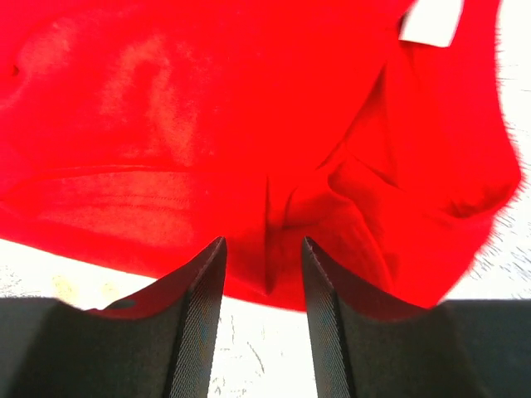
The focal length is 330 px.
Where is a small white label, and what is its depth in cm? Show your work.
Pixel: (432, 20)
Edges: (406, 15), (457, 24)
Apparent size = √((457 − 406)² + (24 − 15)²) = 52 px
True size ≈ 1.9 cm
Depth = focal length × true size / apparent size = 330 × 1.9 / 52 = 12.1 cm
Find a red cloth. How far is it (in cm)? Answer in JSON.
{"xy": [167, 126], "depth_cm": 16.0}
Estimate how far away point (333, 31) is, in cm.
12.7
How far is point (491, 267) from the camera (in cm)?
15.2
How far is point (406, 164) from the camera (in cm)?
13.8
